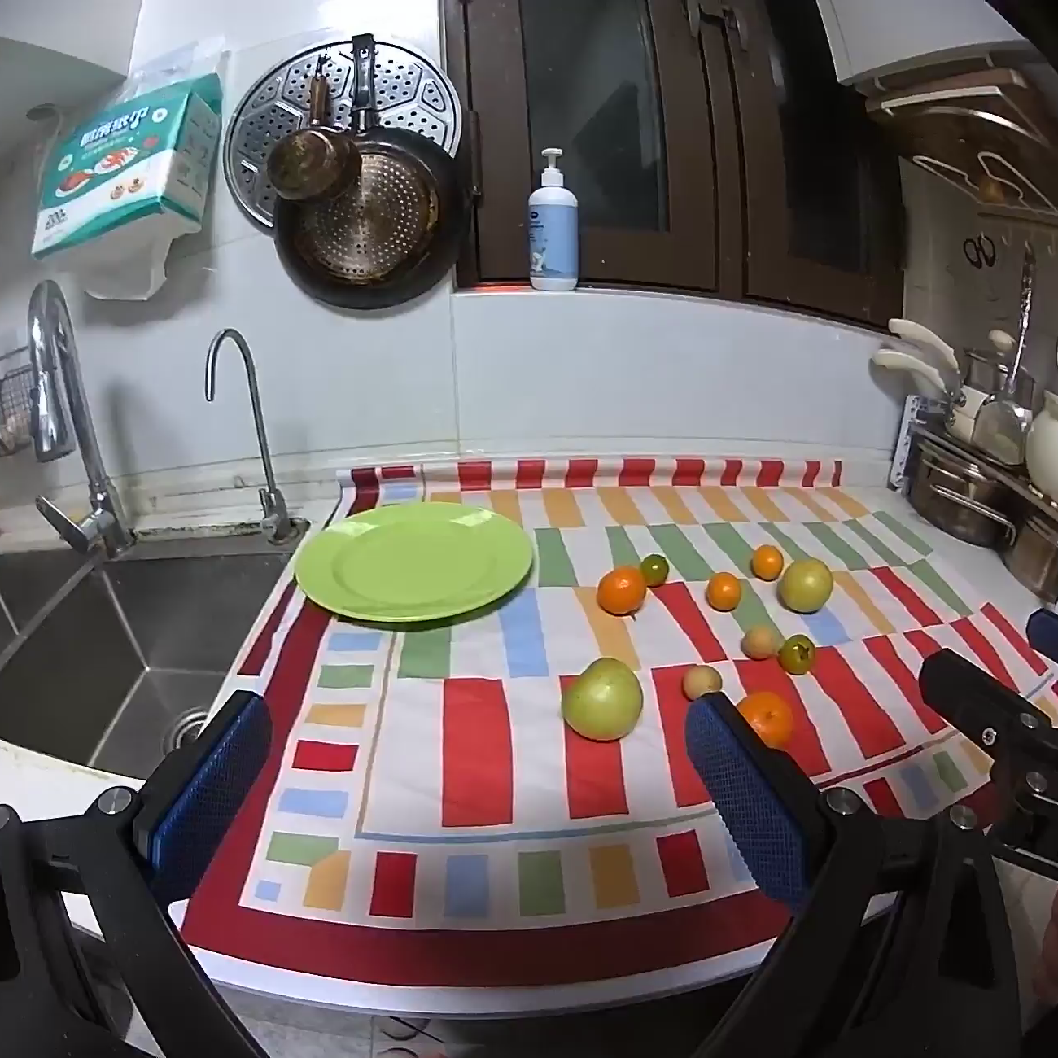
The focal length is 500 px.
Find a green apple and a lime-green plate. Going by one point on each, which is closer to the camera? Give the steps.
Green apple: pixel (604, 703), depth ≈ 27.3 cm
Lime-green plate: pixel (400, 560), depth ≈ 48.1 cm
Comparison: 27.3 < 48.1
Closer: green apple
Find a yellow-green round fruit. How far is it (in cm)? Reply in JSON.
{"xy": [807, 582], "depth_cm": 36.5}
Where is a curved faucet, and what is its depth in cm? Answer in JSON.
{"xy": [278, 526], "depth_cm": 55.4}
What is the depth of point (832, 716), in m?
0.278
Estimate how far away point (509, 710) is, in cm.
31.8
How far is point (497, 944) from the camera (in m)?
0.182
